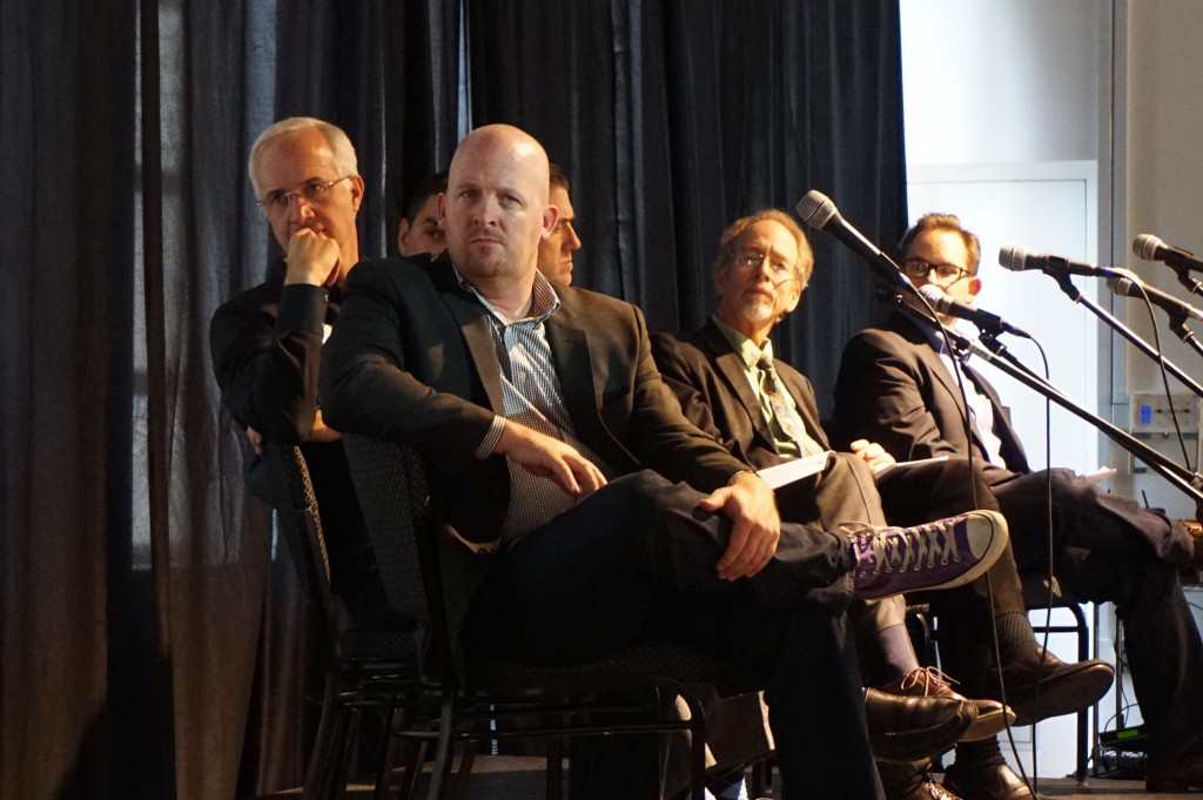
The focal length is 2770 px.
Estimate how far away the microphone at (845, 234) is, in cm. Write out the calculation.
Opposite edges: (803, 195), (898, 286)
Actual span parallel to the image plane ≈ 20.4 cm
Span in pixels = √((898 − 803)² + (286 − 195)²) = 132 px
Depth = focal length × actual span ÷ span in pixels = 2770 × 20.4 ÷ 132 = 428.1 cm
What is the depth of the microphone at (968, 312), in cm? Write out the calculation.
Opposite edges: (919, 288), (1028, 338)
Actual span parallel to the image plane ≈ 19.8 cm
Span in pixels = √((1028 − 919)² + (338 − 288)²) = 120 px
Depth = focal length × actual span ÷ span in pixels = 2770 × 19.8 ÷ 120 = 457.1 cm
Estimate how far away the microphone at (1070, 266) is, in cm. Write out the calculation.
Opposite edges: (998, 257), (1127, 270)
Actual span parallel to the image plane ≈ 23.4 cm
Span in pixels = √((1127 − 998)² + (270 − 257)²) = 130 px
Depth = focal length × actual span ÷ span in pixels = 2770 × 23.4 ÷ 130 = 498.6 cm
